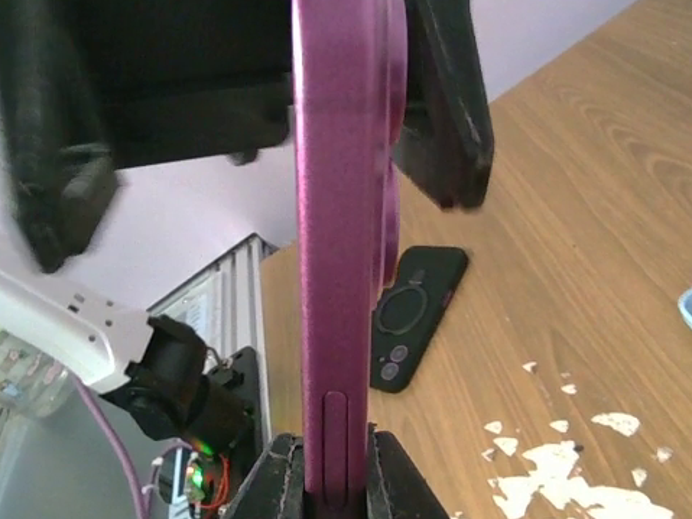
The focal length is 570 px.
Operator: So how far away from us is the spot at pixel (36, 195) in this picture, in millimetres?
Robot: Seen from the camera, the spot at pixel (36, 195) lies at a depth of 86 mm.
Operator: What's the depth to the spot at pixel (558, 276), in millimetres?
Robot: From the lens, the spot at pixel (558, 276) is about 455 mm away.
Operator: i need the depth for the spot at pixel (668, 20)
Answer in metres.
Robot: The spot at pixel (668, 20) lies at roughly 0.58 m from the camera.
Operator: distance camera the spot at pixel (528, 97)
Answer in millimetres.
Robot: The spot at pixel (528, 97) has a depth from the camera of 636 mm.
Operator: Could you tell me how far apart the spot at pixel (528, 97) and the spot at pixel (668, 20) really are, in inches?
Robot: The vector from the spot at pixel (528, 97) to the spot at pixel (668, 20) has a length of 6 in.
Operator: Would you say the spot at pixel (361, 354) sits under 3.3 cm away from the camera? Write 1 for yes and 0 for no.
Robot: 0
